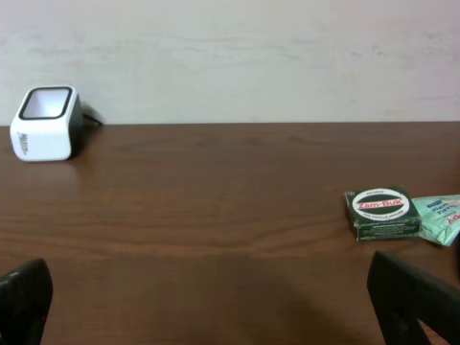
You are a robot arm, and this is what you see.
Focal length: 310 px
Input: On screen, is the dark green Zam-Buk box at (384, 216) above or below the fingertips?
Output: above
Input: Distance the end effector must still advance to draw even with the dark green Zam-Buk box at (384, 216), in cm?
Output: approximately 21.3 centimetres
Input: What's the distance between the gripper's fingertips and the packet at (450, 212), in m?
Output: approximately 0.365 metres
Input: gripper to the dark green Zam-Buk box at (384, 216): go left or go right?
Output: right
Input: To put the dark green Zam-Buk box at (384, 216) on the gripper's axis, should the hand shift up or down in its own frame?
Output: down
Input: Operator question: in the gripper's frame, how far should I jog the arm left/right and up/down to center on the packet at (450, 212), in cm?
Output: right 27.0 centimetres; down 11.1 centimetres
